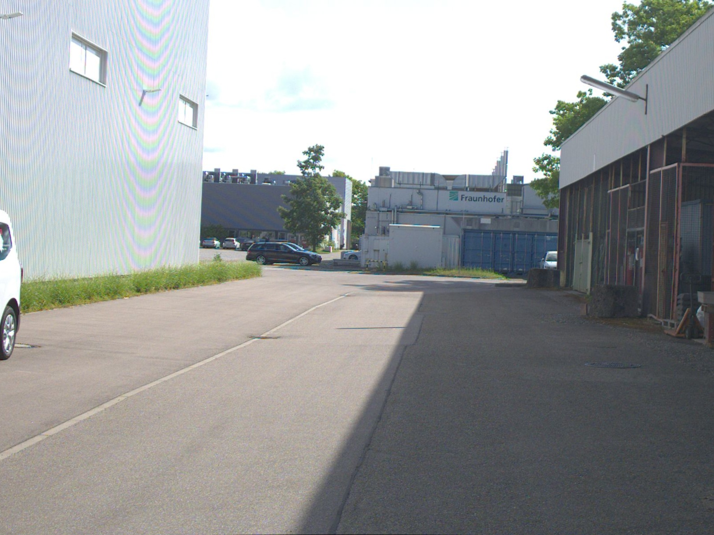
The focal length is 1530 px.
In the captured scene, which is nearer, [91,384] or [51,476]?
[51,476]

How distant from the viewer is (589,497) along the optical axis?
31.3 ft

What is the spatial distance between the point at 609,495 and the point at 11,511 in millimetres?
3648

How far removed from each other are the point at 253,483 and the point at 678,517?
269 centimetres

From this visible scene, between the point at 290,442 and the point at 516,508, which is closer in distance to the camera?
the point at 516,508

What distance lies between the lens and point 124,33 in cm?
4388

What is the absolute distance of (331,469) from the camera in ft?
34.1

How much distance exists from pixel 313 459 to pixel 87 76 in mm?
30346

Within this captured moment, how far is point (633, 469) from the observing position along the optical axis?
10667 millimetres

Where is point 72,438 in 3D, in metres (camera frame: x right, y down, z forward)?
(-2.22, 1.33, 11.96)

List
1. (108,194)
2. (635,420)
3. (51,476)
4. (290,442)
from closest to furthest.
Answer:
(51,476), (290,442), (635,420), (108,194)

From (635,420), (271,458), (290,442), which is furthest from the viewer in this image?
(635,420)

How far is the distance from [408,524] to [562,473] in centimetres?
231

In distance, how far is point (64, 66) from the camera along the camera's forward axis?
124 ft

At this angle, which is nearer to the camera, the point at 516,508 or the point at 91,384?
the point at 516,508

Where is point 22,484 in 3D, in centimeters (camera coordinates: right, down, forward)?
(-214, 138, 974)

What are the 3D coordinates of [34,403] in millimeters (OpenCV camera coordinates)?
(-2938, 1237, 13912)

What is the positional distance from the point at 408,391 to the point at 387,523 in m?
7.52

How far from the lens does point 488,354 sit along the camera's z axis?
70.5ft

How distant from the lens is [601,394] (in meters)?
16.0

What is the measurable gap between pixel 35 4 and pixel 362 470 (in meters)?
26.5

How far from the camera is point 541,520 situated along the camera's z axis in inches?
340

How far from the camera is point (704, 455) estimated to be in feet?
37.6
